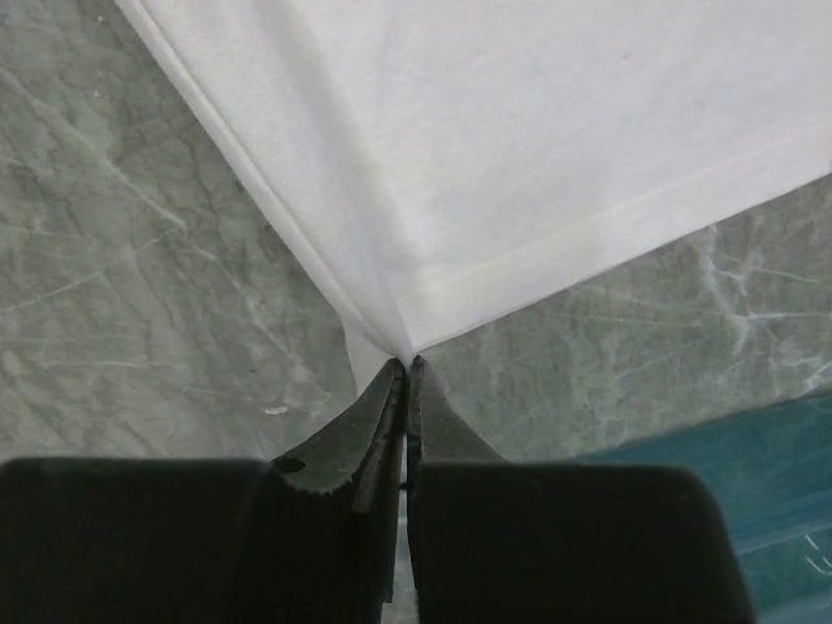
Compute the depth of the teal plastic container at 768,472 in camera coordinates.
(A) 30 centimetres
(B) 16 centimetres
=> A
